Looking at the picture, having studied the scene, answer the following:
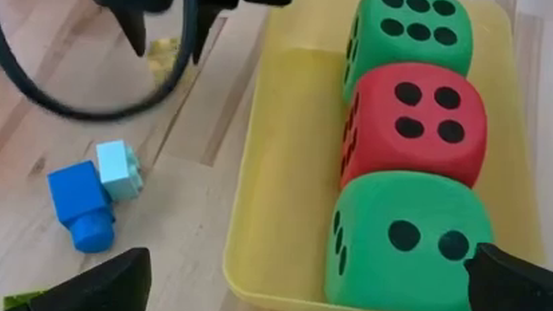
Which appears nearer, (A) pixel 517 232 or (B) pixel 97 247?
(A) pixel 517 232

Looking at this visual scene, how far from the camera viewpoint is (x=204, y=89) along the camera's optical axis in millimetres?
379

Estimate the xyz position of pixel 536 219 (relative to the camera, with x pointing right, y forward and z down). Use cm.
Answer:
(15.6, 26.0, 3.8)

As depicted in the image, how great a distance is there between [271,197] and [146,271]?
8.93 inches

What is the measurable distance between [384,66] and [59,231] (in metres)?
0.258

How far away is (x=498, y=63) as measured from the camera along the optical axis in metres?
0.333

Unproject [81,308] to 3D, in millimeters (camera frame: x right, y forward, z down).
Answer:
(-34, 72, 27)

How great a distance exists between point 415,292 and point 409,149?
85 millimetres

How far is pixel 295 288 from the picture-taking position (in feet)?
0.971

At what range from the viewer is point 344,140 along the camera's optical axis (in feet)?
1.081

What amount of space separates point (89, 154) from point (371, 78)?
223mm

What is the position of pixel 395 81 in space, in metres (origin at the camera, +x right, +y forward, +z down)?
(0.077, 0.286, -0.048)

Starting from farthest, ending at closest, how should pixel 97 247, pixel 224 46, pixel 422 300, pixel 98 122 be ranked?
pixel 224 46
pixel 98 122
pixel 97 247
pixel 422 300

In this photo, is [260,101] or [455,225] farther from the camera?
[260,101]

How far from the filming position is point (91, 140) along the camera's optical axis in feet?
1.139

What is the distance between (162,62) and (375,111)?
0.189 metres

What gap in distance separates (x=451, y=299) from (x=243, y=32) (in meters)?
0.297

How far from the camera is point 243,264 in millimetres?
303

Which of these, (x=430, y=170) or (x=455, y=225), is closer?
(x=455, y=225)

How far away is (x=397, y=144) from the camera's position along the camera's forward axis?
0.263 m

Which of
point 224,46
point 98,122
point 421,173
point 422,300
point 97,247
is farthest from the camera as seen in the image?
point 224,46

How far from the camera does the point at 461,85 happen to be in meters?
0.288

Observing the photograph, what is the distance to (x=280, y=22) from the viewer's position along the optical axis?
1.288 feet
